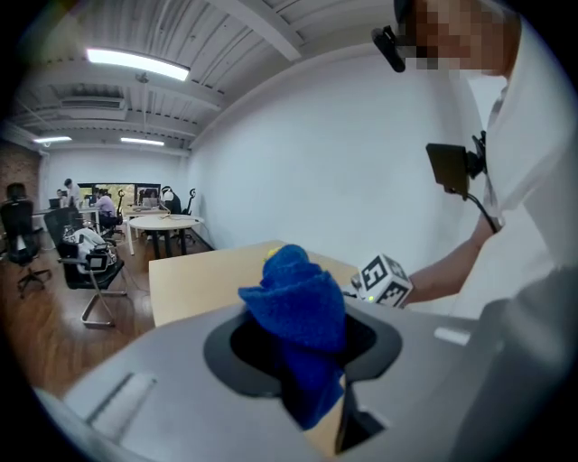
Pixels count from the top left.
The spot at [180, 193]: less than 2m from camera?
no
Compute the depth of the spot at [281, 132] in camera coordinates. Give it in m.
approximately 1.12m
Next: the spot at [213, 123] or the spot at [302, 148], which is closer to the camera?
the spot at [302, 148]
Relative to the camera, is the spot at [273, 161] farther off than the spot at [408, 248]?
yes
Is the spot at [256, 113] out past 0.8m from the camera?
yes
